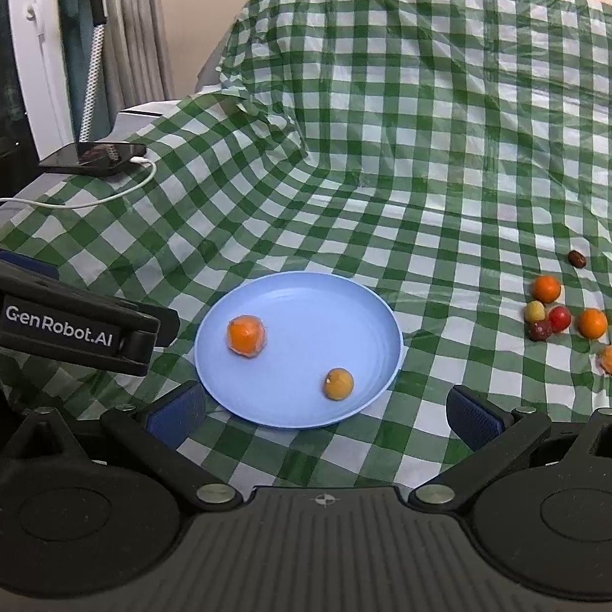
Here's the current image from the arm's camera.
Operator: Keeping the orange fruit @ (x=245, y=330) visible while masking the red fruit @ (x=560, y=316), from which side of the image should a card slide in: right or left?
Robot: right
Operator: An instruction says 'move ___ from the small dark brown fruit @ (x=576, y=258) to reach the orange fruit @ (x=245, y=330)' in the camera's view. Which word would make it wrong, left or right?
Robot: right
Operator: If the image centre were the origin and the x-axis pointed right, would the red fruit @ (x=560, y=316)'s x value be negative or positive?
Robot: positive
